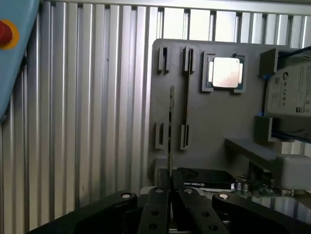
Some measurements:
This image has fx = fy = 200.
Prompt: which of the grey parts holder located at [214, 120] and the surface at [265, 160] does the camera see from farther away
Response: grey parts holder located at [214, 120]

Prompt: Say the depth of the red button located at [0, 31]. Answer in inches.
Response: 9.2

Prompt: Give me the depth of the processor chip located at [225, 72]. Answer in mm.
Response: 289

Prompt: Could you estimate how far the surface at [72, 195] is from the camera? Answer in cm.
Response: 31.2

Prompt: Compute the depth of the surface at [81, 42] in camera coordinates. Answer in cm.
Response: 30.1

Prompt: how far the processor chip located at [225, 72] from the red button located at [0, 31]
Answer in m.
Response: 0.292

